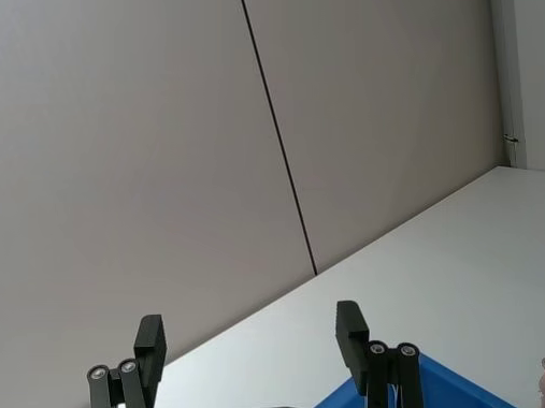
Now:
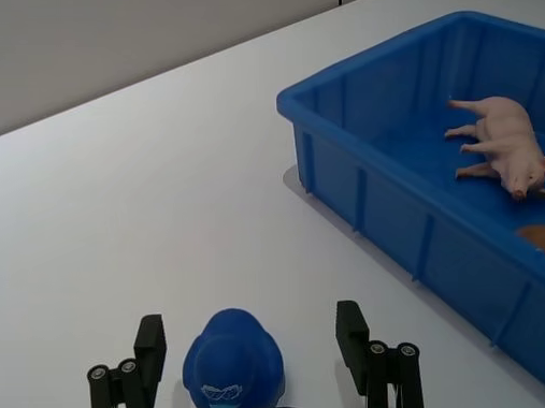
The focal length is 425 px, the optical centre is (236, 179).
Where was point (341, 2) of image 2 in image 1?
[317, 271]
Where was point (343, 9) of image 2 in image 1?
[319, 280]
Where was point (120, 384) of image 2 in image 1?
on the gripper
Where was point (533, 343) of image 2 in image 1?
out of view
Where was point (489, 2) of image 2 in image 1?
[450, 269]
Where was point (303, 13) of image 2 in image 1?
[282, 289]
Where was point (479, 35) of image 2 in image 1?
[423, 378]
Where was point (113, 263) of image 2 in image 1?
out of view
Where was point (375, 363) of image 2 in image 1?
on the gripper
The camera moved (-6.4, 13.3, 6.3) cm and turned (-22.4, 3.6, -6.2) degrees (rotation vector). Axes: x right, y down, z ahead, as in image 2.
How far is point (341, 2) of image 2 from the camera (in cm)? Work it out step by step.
Match in image 1: (317, 271)
Lens distortion: small
With the camera's turn undone = (317, 271) rotated by (22.4, -3.6, 6.2) degrees = (287, 110)
Disparity in y = 110 - 2 = 108 px
Pixels from centre = 110 - 179 = -69 px
Depth = (focal length * move down - pixels from centre * move ahead) / disparity = (425 * 13.3 - (-69) * 6.3) / 108 = (5652.5 - (-434.7)) / 108 = 6087.2 / 108 = 56.4 cm
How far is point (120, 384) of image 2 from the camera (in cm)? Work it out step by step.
Match in image 1: it moves with the camera, so can't triangulate
Estimated depth ≈ 14.8 cm
